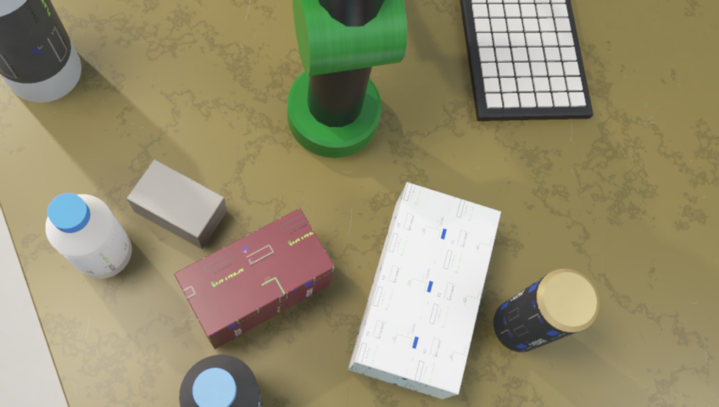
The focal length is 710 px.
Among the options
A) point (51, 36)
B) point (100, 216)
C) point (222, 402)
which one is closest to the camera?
point (222, 402)

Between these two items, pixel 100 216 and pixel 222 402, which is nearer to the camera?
pixel 222 402

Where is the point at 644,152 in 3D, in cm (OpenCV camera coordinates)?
(31.7, -5.7, 78.4)

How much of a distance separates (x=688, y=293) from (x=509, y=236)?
196mm

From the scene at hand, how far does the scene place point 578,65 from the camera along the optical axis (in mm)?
795

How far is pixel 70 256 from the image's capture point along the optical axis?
59.7 centimetres

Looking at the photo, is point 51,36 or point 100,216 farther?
point 51,36

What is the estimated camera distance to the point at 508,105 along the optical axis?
76.5 cm

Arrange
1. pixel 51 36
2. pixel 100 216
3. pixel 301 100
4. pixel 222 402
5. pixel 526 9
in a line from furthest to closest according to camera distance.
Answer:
pixel 526 9, pixel 301 100, pixel 51 36, pixel 100 216, pixel 222 402

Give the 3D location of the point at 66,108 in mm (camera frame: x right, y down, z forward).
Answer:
(-301, -97, 726)

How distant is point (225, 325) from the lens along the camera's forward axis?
0.596m

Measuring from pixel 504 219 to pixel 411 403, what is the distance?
0.213m

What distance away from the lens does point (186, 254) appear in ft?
2.263

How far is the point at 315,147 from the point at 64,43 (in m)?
0.263

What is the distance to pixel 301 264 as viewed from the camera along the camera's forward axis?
2.035 ft

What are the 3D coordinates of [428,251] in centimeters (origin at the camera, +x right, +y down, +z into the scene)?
(6.4, 4.4, 64.9)

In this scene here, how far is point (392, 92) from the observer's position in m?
0.774

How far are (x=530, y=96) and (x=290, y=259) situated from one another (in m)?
0.334

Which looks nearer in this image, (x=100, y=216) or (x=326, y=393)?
(x=100, y=216)

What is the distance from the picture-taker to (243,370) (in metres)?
0.549

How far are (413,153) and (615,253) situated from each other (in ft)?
0.774

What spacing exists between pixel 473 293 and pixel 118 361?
332mm

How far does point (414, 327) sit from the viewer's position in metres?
0.624
